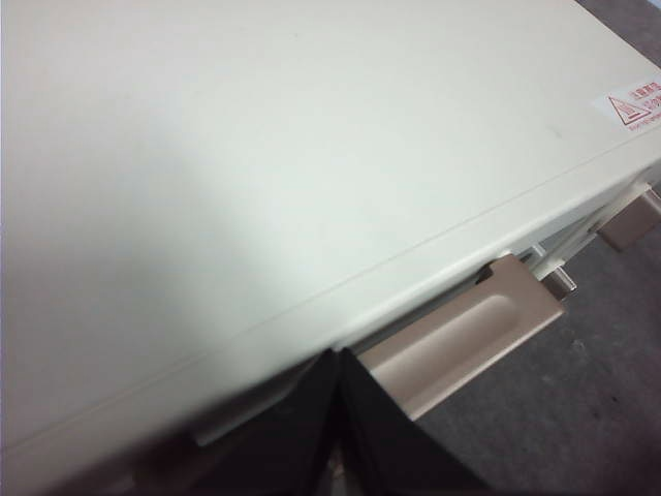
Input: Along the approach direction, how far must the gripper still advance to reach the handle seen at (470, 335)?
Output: around 0.7 in
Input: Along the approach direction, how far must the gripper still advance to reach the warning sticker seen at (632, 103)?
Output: around 4.1 in
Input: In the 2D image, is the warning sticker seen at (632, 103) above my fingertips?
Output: yes
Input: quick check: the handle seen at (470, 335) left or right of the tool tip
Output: right
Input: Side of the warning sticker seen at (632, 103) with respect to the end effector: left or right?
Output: right
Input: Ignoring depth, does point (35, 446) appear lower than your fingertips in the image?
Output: yes
